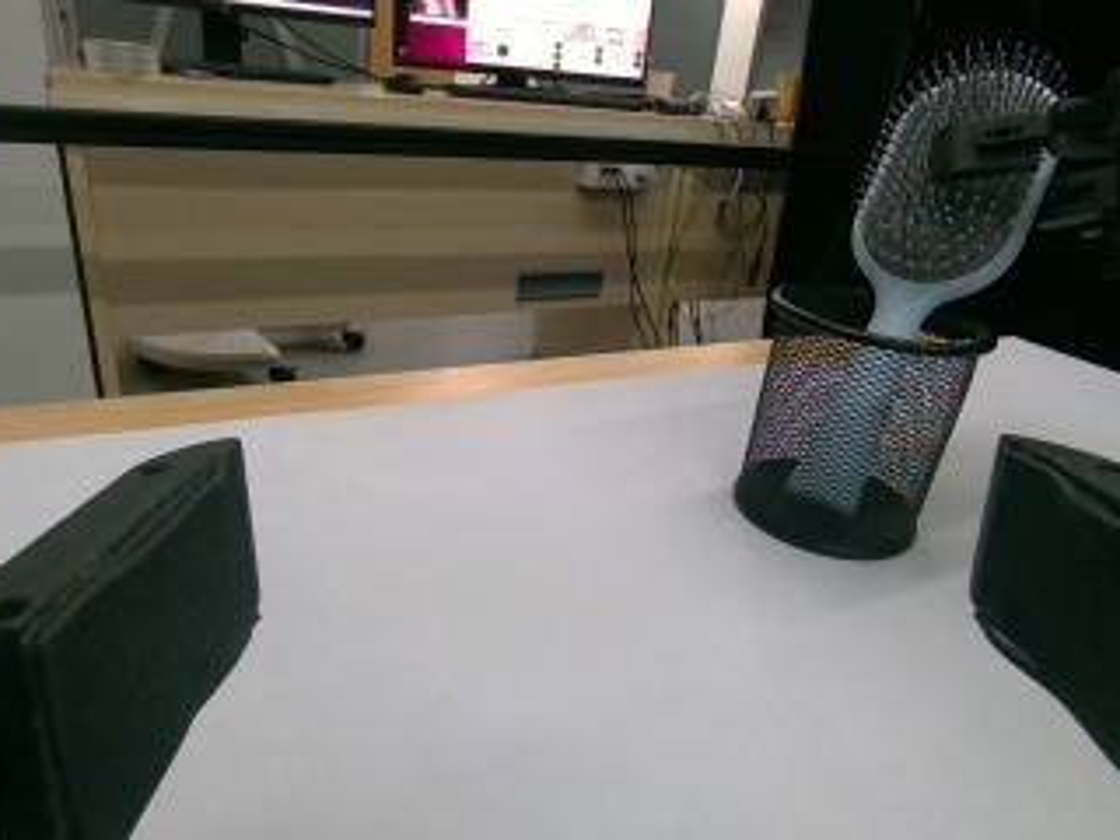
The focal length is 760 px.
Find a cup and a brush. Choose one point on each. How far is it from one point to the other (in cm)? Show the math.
Cup: at (859, 390), depth ≈ 29.7 cm
Brush: at (939, 229), depth ≈ 33.0 cm
Difference in the image plane ≈ 8.7 cm
Depth difference = 33.0 - 29.7 = 3.3 cm
Total distance = √(difference in the image plane² + depth difference²) = √(8.7² + 3.3²) = 9.3 cm
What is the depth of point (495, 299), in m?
1.61
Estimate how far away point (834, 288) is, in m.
0.36
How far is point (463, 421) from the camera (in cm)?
41.9
